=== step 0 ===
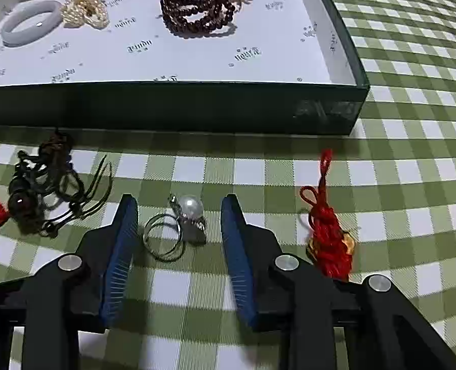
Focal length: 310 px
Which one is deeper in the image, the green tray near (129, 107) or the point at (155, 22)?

the point at (155, 22)

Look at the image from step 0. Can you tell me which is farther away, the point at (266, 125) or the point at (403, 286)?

the point at (266, 125)

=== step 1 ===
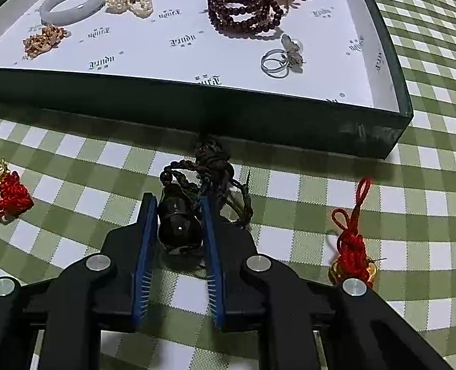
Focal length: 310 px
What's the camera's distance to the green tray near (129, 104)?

0.151 meters

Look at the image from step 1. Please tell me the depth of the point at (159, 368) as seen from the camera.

0.107 meters

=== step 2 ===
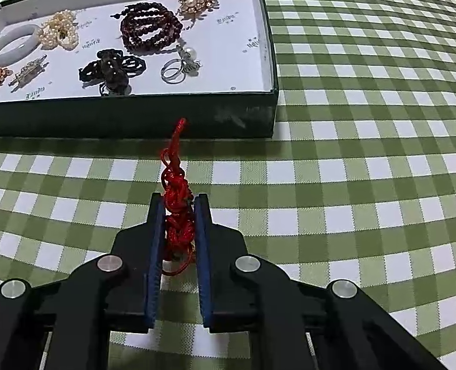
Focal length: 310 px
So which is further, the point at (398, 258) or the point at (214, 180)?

the point at (214, 180)

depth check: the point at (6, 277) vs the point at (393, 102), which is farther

the point at (393, 102)

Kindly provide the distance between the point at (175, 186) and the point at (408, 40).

0.257 meters

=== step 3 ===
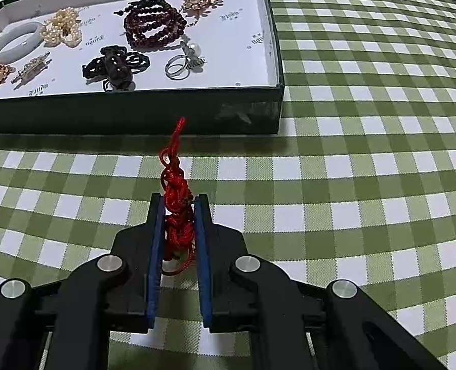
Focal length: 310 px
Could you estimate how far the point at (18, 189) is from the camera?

0.162 meters

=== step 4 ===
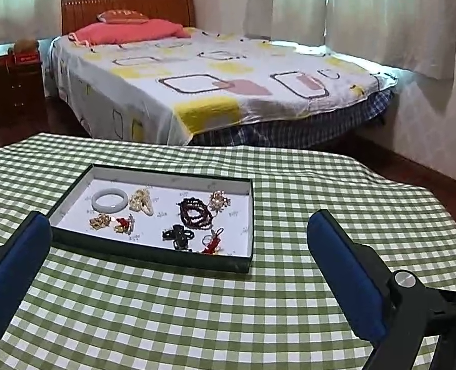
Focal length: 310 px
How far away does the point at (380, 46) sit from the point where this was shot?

1.519 meters

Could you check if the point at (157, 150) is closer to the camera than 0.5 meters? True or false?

false

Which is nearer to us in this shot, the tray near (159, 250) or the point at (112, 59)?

the tray near (159, 250)

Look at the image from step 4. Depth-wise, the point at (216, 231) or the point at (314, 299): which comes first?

the point at (314, 299)

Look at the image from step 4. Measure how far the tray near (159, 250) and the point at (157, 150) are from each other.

0.393 meters

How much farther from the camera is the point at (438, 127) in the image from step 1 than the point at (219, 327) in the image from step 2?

0.098 meters

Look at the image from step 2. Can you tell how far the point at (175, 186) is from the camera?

0.118 meters

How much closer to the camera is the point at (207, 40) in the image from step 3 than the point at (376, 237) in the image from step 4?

0.297 meters

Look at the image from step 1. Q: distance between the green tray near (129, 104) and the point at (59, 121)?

0.054 meters

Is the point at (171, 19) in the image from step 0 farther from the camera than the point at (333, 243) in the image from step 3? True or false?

true

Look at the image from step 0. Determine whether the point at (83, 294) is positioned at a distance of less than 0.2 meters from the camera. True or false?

true

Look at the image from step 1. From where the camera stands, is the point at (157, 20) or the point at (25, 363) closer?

the point at (25, 363)

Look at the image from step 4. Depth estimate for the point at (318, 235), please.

0.112 meters

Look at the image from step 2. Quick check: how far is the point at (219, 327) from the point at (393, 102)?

0.192 meters

